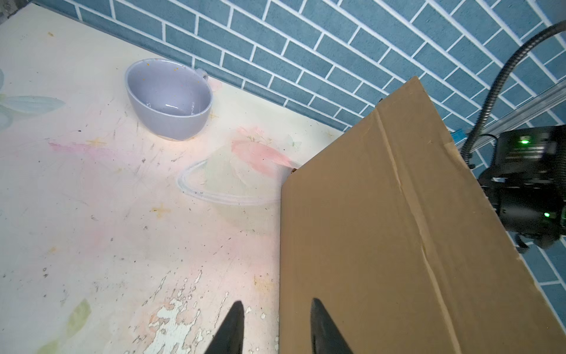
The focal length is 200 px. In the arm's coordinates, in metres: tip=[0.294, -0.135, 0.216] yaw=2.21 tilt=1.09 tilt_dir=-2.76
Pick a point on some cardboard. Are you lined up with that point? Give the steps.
Cardboard: pixel (396, 244)
Spot straight below the gripper: (202, 315)
Error right in the image ~ 0.109 m
Error up in the image ~ 0.043 m
Image right, in the arm's axes = (cos(yaw), sin(yaw)) = (cos(2.21), sin(2.21)) = (-0.597, 0.803)
Image up, in the arm's axes = (-sin(yaw), cos(yaw)) = (-0.803, -0.597)
Move = error right * image right + error up * image up = 0.109 * (-0.597, 0.803) + 0.043 * (-0.803, -0.597) = (-0.100, 0.062) m
Goal = tip + move = (0.294, -0.135) + (-0.100, 0.062) = (0.194, -0.073) m
Distance to move = sqrt((-0.100)**2 + 0.062**2) = 0.118 m
Lined up (within 0.02 m)? 0.118 >= 0.02, so no
